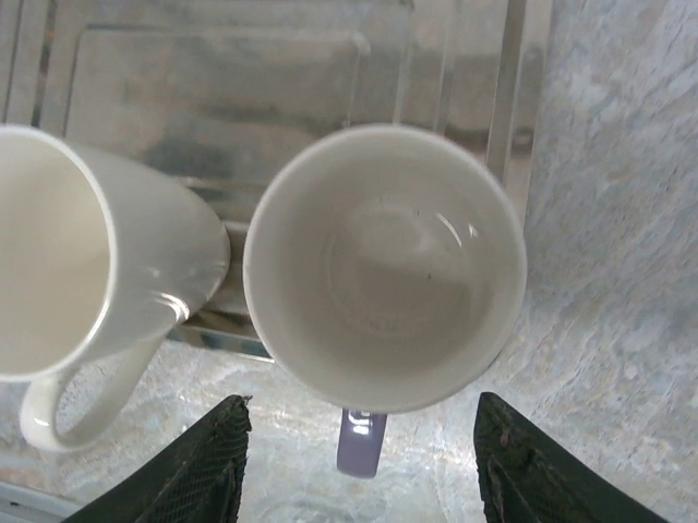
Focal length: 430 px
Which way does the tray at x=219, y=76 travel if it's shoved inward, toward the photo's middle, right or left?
Right.
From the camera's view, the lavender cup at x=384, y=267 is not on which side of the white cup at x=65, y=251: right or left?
Left.
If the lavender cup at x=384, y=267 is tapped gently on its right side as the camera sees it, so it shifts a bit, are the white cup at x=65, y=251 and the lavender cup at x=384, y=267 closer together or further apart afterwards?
Closer together.
